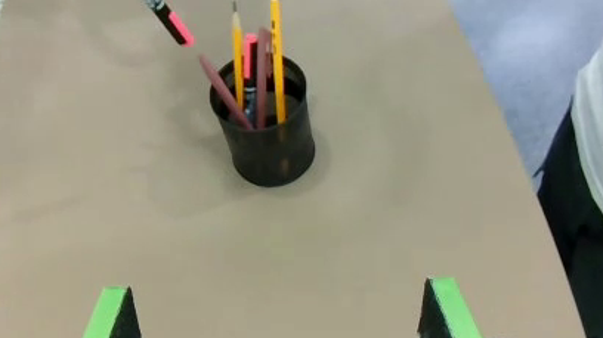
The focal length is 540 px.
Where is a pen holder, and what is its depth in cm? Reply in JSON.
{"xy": [272, 155], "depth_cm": 46.7}
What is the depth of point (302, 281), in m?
0.45
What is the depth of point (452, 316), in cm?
12.1
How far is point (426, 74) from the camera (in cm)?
55.0
